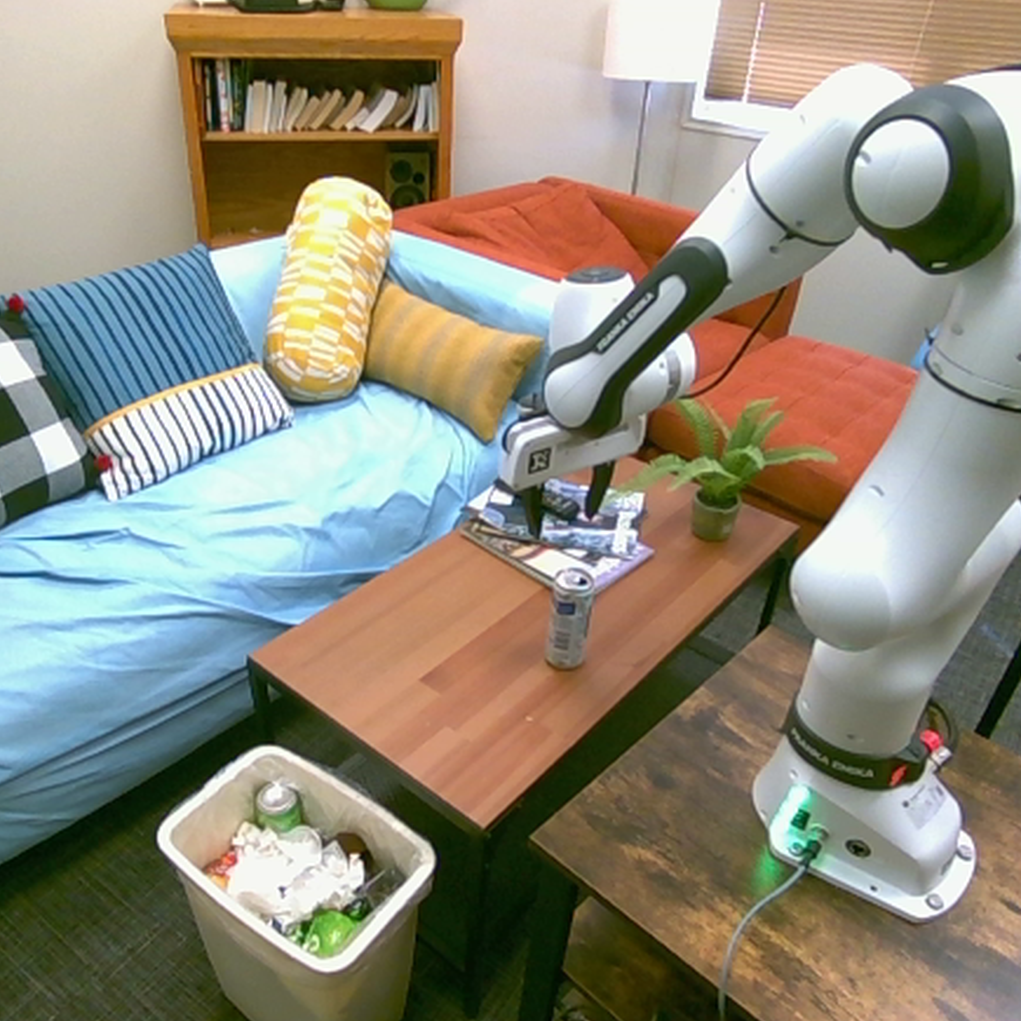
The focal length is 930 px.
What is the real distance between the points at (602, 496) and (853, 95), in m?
0.603
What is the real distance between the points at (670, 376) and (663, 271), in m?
0.166
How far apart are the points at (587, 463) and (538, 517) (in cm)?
9.2
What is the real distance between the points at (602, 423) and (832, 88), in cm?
34.9
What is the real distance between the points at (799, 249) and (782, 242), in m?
0.016
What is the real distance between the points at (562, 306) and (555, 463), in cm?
19.9
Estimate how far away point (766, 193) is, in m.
0.755
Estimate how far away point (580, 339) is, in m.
1.024
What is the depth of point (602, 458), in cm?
117.3
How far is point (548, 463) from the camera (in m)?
1.131
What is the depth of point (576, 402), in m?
0.937
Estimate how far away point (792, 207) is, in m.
0.747
